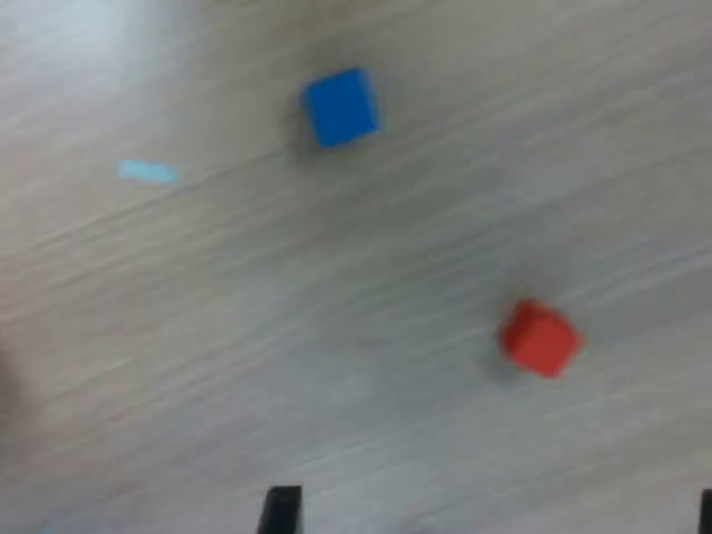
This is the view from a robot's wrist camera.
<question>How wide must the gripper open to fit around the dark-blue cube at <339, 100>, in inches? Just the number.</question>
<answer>1.1</answer>
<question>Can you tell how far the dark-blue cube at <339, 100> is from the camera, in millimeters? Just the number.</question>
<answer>280</answer>
